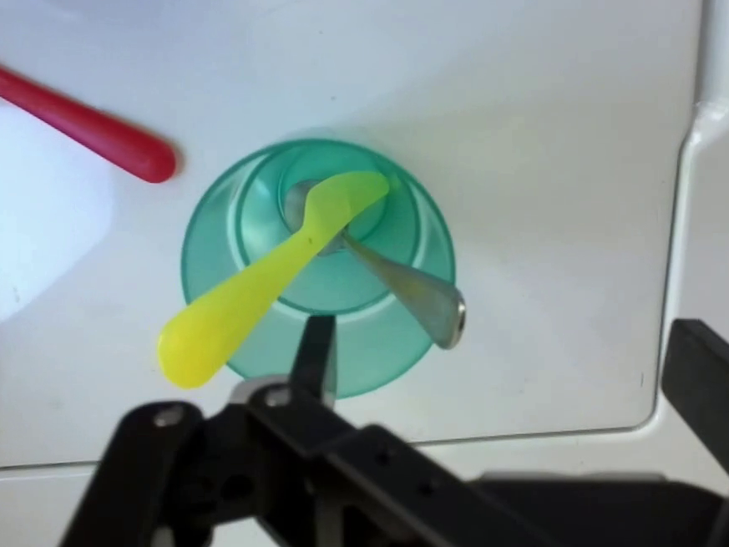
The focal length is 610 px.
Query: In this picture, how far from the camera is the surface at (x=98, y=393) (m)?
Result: Approx. 0.360 metres.
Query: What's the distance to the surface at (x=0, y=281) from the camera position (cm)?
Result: Approx. 34.1 centimetres.
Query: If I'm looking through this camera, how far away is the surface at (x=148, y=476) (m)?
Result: Approx. 0.094 metres.
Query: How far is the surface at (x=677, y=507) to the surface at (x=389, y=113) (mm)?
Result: Approx. 257 millimetres.
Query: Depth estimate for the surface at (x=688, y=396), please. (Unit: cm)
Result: Approx. 14.6 centimetres.
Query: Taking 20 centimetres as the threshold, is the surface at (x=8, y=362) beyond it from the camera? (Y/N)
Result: Y.
